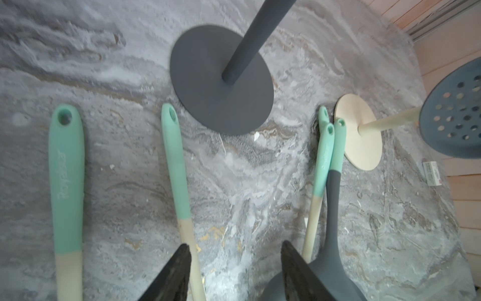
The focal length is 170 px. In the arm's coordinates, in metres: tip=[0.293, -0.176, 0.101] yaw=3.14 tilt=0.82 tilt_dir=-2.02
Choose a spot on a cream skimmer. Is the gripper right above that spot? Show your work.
Cream skimmer: at (186, 224)
Spot straight below the gripper: (200, 227)
Error right in the picture ≈ -0.016 m
Error up in the picture ≈ 0.005 m
Picture right, in the arm's axes = (cos(yaw), sin(yaw)) = (cos(3.14), sin(3.14)) = (-1.000, 0.002)
Picture up, in the arm's axes = (-sin(yaw), cos(yaw)) = (-0.002, -1.000)
Move = error right × picture right + error up × picture up = -0.016 × (-1.000, 0.002) + 0.005 × (-0.002, -1.000) = (0.016, -0.005) m
Target = tip + move = (0.293, -0.176) + (0.016, -0.005) = (0.309, -0.181) m
Distance to move = √(0.016² + (-0.005)²) = 0.017 m
Lined up (within 0.02 m)? 0.017 < 0.02, so yes
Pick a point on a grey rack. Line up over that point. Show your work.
Grey rack: at (221, 86)
Spot straight below the gripper: (200, 227)
Error right in the picture ≈ 0.017 m
Error up in the picture ≈ 0.152 m
Picture right, in the arm's axes = (cos(yaw), sin(yaw)) = (cos(3.14), sin(3.14)) = (-1.000, 0.002)
Picture up, in the arm's axes = (-sin(yaw), cos(yaw)) = (-0.002, -1.000)
Move = error right × picture right + error up × picture up = 0.017 × (-1.000, 0.002) + 0.152 × (-0.002, -1.000) = (-0.017, -0.152) m
Target = tip + move = (0.293, -0.176) + (-0.017, -0.152) = (0.276, -0.328) m
Distance to move = √((-0.017)² + (-0.152)²) = 0.153 m
Lined up before moving (within 0.02 m)? 0.153 ≥ 0.02, so no
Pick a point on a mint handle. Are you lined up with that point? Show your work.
Mint handle: at (175, 161)
Spot straight below the gripper: (200, 227)
Error right in the picture ≈ -0.030 m
Error up in the picture ≈ 0.058 m
Picture right, in the arm's axes = (cos(yaw), sin(yaw)) = (cos(3.14), sin(3.14)) = (-1.000, 0.002)
Picture up, in the arm's axes = (-sin(yaw), cos(yaw)) = (-0.002, -1.000)
Move = error right × picture right + error up × picture up = -0.030 × (-1.000, 0.002) + 0.058 × (-0.002, -1.000) = (0.030, -0.058) m
Target = tip + move = (0.293, -0.176) + (0.030, -0.058) = (0.323, -0.234) m
Distance to move = √(0.030² + (-0.058)²) = 0.065 m
Lined up (within 0.02 m)? 0.065 ≥ 0.02, so no
